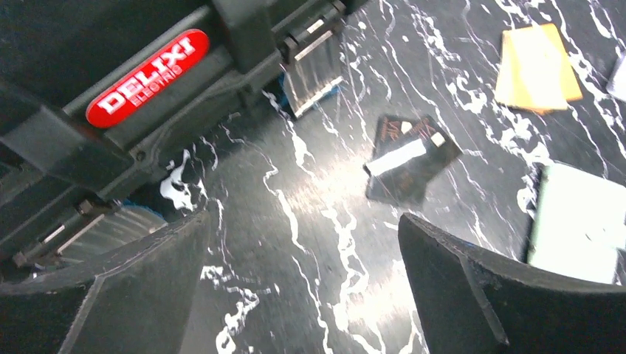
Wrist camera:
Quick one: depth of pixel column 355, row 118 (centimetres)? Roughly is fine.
33 centimetres

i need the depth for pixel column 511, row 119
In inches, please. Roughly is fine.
13 inches

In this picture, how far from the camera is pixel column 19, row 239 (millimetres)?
184 millimetres

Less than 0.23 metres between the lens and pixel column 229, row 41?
yes

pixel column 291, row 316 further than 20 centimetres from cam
yes

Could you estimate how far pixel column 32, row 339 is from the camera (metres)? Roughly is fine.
0.06 metres

